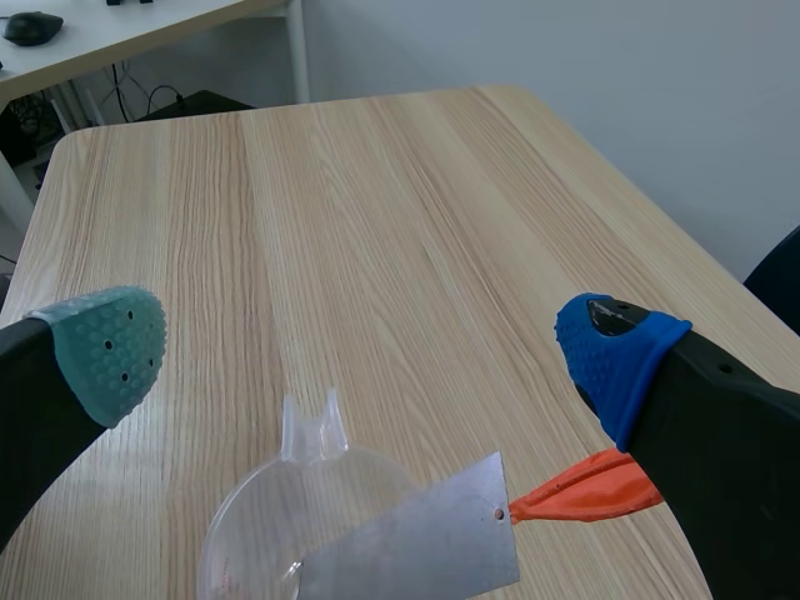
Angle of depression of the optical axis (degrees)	47 deg
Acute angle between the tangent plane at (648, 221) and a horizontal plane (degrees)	0 deg
